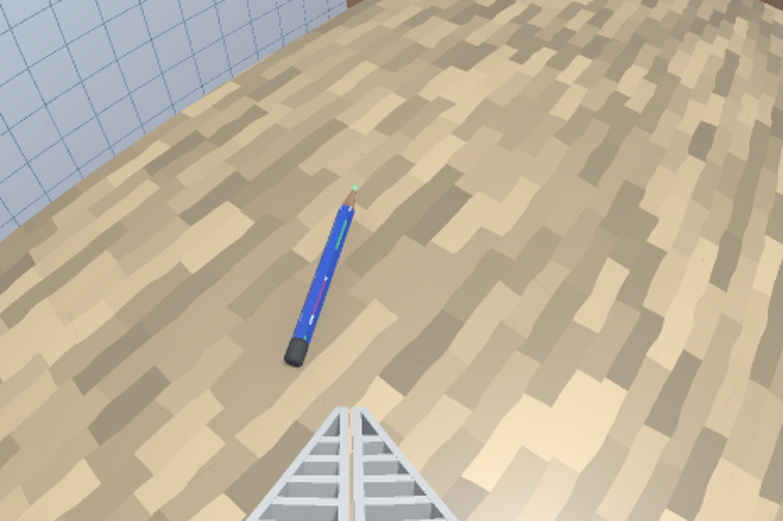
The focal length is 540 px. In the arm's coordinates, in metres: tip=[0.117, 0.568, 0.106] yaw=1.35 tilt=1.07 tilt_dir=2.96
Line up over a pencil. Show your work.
Pencil: pixel (320, 285)
Where the gripper would land if lowered straight down: (363, 482)
Error right in the image ≈ -0.018 m
Error up in the image ≈ 0.089 m
Image right, in the arm's axes = (cos(yaw), sin(yaw)) = (cos(1.35), sin(1.35)) = (0.219, 0.976)
Image up, in the arm's axes = (-sin(yaw), cos(yaw)) = (-0.976, 0.219)
Move = error right × image right + error up × image up = -0.018 × (0.219, 0.976) + 0.089 × (-0.976, 0.219) = (-0.091, 0.002) m
Target = tip + move = (0.117, 0.568) + (-0.091, 0.002) = (0.026, 0.570) m
Length of the move = √((-0.091)² + 0.002²) = 0.091 m
Lined up already (within 0.02 m)? 0.091 ≥ 0.02, so no
